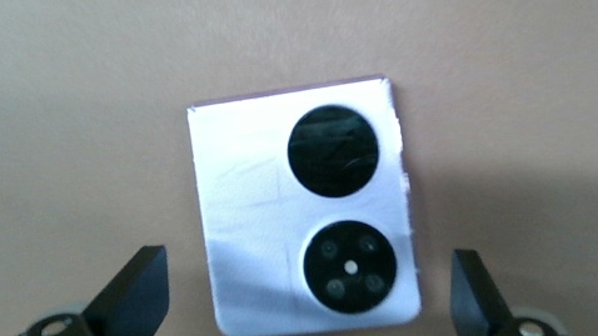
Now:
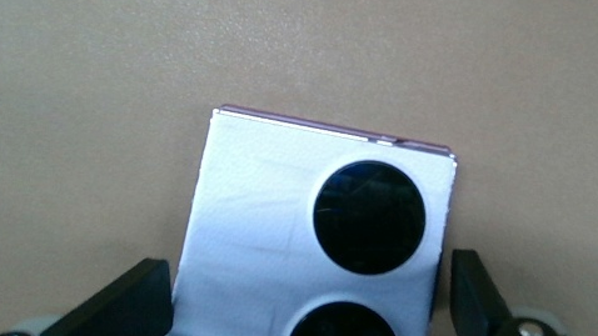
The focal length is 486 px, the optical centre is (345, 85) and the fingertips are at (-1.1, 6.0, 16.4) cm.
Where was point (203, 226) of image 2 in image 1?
[210, 202]
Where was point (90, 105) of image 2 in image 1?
[118, 110]
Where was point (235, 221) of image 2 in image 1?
[233, 189]
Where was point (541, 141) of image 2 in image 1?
[502, 84]
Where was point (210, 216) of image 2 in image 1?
[213, 192]
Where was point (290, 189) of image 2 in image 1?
[266, 150]
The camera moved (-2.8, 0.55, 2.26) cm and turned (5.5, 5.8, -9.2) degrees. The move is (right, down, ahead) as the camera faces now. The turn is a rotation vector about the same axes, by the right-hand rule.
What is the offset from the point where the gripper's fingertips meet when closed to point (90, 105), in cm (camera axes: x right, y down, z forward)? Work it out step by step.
In image 1: (118, 110)
Lens distortion: small
Corrected for the turn = (118, 110) rotated by (-5.5, -5.8, 9.2) degrees = (48, 116)
Shift in x = 48 − 90 = -42 px
Pixels from centre = 48 − 345 = -297 px
Depth = (focal length × move right − pixels from centre × move ahead) / shift = (486 × (-2.8) − (-297) × 2.26) / (-42) = (-1360.8 − (-671.22)) / (-42) = -689.58 / (-42) = 16.4 cm
Right of the camera = (x − centre x) × depth / focal length = (90 − 345) × 16.4 / 486 = -8.6 cm
Down from the camera = (y − centre y) × depth / focal length = (105 − 85) × 16.4 / 486 = 0.7 cm
Offset = (right, down, depth) − fingertips = (-8.6, 0.7, 16.4) − (-1.1, 6.0, 16.4) = (-7.5, -5.3, 0.0) cm
Between the fingers? no
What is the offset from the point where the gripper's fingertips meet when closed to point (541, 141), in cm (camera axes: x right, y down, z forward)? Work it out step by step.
In image 1: (502, 84)
Lens distortion: small
Corrected for the turn = (502, 84) rotated by (-5.5, -5.8, 9.2) degrees = (445, 151)
Shift in x = 445 − 541 = -96 px
Pixels from centre = 445 − 345 = 100 px
Depth = (focal length × move right − pixels from centre × move ahead) / shift = (486 × (-2.8) − 100 × 2.26) / (-96) = (-1360.8 − 226) / (-96) = -1586.8 / (-96) = 16.5 cm
Right of the camera = (x − centre x) × depth / focal length = (541 − 345) × 16.5 / 486 = 6.7 cm
Down from the camera = (y − centre y) × depth / focal length = (141 − 85) × 16.5 / 486 = 1.9 cm
Offset = (right, down, depth) − fingertips = (6.7, 1.9, 16.5) − (-1.1, 6.0, 16.4) = (7.8, -4.1, 0.1) cm
Between the fingers? no
